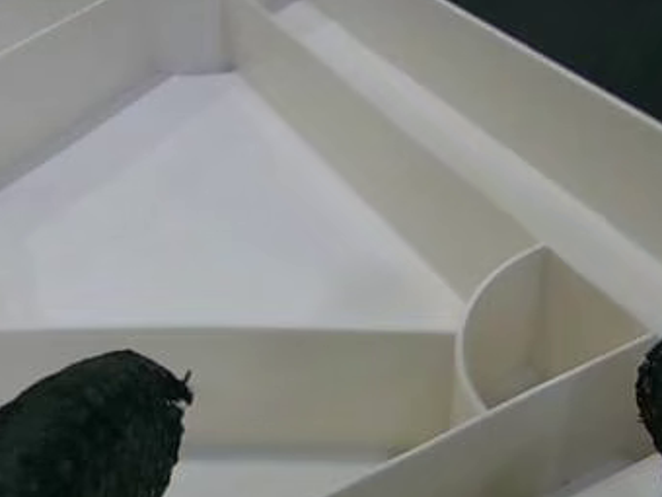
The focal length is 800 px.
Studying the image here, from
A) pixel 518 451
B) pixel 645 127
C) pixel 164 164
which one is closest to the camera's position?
pixel 518 451

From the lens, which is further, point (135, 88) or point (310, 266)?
point (135, 88)

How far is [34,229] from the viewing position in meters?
0.229

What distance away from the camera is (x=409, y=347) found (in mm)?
148

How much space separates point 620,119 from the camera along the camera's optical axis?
195mm

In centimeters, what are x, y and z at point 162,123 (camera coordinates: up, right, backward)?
(4.2, -5.8, -27.4)

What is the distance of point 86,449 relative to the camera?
7.4cm

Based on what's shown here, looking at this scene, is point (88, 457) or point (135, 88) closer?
point (88, 457)

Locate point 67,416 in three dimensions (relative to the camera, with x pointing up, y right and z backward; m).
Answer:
(-0.016, -0.025, -0.075)

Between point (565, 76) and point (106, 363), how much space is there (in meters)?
0.157

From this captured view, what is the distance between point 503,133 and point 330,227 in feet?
0.197

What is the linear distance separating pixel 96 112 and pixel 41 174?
0.038m

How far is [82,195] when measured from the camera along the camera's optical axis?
0.791ft

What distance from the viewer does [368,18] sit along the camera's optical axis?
293mm

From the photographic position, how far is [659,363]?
3.82 inches

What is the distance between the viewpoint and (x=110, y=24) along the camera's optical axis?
280mm

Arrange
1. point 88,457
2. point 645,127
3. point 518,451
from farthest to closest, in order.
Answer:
point 645,127, point 518,451, point 88,457

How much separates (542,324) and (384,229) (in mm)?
58

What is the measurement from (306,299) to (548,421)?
0.084 metres

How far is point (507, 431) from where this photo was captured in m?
0.126

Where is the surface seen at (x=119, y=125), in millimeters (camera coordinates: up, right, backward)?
(41, -72, -274)

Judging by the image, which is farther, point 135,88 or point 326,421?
point 135,88

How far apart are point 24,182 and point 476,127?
14.1cm
